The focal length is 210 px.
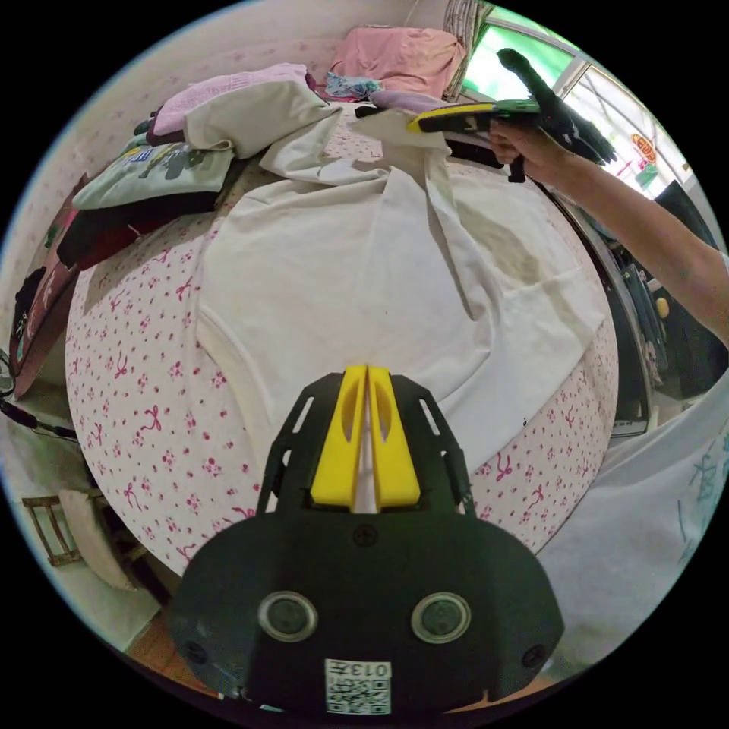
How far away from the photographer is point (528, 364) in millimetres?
199

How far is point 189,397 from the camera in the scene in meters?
0.142

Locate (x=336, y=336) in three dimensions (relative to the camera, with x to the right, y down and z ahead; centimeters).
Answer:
(-2.5, -2.7, 17.3)

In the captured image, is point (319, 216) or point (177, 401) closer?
point (177, 401)

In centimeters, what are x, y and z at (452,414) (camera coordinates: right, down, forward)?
(7.2, 3.8, 16.9)

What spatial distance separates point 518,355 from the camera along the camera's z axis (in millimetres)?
198

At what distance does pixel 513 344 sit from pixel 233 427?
280 mm

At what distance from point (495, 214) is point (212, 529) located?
0.558m

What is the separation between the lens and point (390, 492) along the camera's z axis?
0.061 metres

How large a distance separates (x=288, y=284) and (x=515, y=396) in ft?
0.798

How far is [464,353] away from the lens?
18.1cm

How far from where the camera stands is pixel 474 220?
252 mm

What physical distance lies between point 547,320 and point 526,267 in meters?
0.087

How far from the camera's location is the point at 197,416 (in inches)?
5.52

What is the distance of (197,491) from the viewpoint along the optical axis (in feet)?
0.414

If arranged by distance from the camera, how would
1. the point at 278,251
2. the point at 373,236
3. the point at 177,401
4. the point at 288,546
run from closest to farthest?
the point at 288,546
the point at 177,401
the point at 278,251
the point at 373,236

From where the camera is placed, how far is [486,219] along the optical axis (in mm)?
261

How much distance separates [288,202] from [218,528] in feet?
1.077

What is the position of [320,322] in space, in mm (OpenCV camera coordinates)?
(-39, -38, 173)

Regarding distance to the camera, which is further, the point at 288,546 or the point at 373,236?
the point at 373,236

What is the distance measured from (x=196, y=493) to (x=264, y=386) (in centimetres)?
11.6

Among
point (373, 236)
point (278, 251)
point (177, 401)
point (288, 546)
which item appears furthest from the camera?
point (373, 236)
